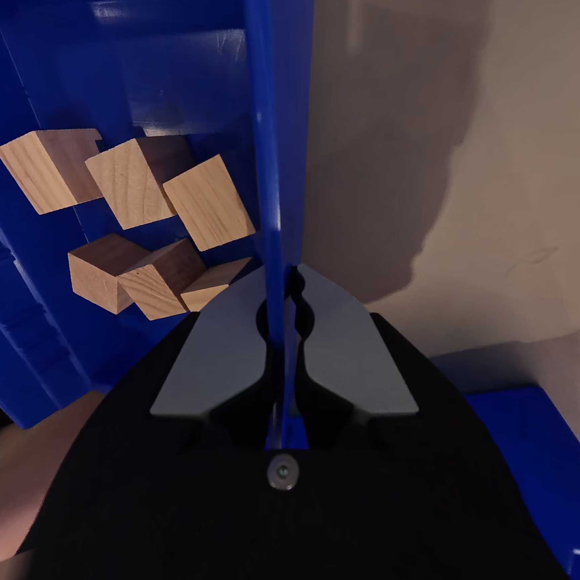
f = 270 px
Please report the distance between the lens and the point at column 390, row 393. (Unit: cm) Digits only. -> 7.0
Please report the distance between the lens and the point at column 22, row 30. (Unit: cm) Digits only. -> 14.2
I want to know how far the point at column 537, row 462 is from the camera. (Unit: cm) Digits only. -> 15.3
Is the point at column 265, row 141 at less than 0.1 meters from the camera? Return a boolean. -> true
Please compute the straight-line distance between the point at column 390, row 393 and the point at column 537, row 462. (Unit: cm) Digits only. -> 15.4
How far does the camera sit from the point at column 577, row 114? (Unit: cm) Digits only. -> 11.3
